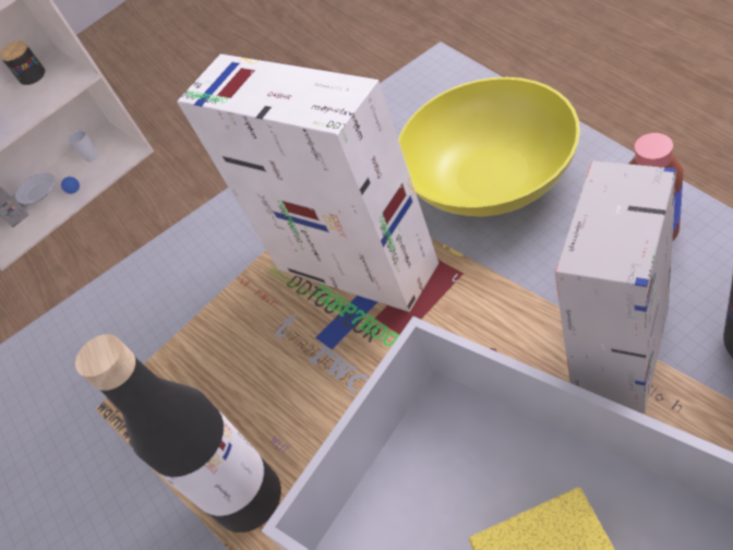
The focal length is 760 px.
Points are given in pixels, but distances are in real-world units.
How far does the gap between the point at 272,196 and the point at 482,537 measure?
1.094 feet

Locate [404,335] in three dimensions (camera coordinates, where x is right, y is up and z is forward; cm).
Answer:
(3.0, -4.9, 61.0)

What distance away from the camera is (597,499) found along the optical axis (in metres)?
0.559

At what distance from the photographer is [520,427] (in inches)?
24.07

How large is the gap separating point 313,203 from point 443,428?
0.712 ft

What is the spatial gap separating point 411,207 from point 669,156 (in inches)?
8.63

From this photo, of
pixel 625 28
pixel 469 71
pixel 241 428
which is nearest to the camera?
pixel 241 428

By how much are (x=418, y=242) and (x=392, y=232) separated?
5.2 centimetres

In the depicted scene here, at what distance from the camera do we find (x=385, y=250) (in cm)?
64.7

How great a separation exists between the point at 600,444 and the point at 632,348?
9.6cm

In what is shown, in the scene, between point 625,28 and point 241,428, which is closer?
point 241,428

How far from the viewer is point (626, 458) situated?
0.569 metres

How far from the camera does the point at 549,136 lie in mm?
781

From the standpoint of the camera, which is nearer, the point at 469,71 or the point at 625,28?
the point at 469,71

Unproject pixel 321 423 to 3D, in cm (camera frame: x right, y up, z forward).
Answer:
(-4.0, -13.0, 67.0)

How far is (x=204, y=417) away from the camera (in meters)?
0.532

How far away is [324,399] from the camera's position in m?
0.684

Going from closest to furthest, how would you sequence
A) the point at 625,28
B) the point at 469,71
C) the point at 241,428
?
1. the point at 241,428
2. the point at 469,71
3. the point at 625,28

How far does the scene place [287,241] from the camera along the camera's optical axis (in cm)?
73.0

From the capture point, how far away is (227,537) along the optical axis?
0.630 m

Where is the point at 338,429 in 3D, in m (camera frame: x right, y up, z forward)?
(-0.021, -0.116, 0.575)

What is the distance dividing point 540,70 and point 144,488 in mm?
1943
